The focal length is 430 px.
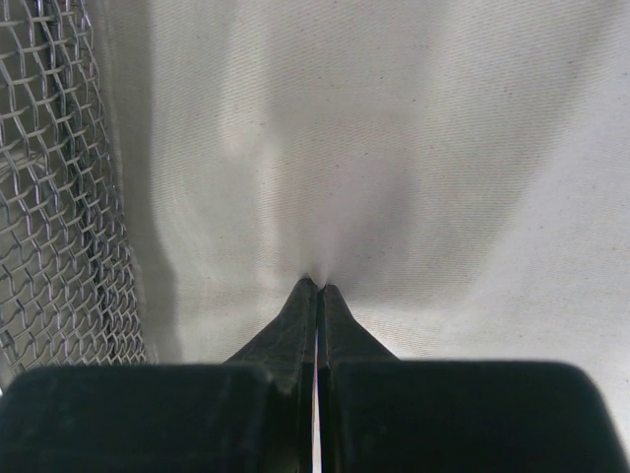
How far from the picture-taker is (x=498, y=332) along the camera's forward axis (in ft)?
0.471

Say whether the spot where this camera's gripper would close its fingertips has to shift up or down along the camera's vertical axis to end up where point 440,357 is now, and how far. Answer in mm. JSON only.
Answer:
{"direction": "down", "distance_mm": 24}

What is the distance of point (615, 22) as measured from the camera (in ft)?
0.310

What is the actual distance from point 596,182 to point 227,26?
106 mm

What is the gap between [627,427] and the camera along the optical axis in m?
0.158

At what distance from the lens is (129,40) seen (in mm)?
112

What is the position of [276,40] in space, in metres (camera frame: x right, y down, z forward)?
(-0.010, -0.049, 0.107)

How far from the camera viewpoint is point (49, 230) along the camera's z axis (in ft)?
0.384

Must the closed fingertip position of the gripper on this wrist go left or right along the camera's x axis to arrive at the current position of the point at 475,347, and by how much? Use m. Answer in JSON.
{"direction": "right", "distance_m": 0.056}

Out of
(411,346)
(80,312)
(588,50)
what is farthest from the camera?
(411,346)

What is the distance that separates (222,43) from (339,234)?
6.2 centimetres

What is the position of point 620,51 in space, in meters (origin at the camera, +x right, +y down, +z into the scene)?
(0.071, -0.043, 0.097)

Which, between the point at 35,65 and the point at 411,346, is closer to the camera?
the point at 35,65

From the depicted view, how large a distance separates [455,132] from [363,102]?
0.026 metres

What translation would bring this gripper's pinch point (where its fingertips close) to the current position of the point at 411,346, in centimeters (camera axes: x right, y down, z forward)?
(3.4, 2.0, 0.3)

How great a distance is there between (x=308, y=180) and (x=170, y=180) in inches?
1.69

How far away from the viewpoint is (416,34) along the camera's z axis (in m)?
0.102

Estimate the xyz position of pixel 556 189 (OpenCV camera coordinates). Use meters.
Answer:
(0.067, -0.013, 0.116)

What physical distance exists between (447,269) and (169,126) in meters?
0.094

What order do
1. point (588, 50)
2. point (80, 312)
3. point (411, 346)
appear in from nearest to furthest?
point (588, 50)
point (80, 312)
point (411, 346)

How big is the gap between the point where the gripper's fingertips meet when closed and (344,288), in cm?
1.1

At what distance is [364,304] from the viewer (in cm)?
14.5

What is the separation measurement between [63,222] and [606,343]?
0.176 metres

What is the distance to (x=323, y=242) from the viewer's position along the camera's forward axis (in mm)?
135

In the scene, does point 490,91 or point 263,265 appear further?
point 263,265

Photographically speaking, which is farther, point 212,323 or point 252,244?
point 212,323

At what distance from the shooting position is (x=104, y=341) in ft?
0.464
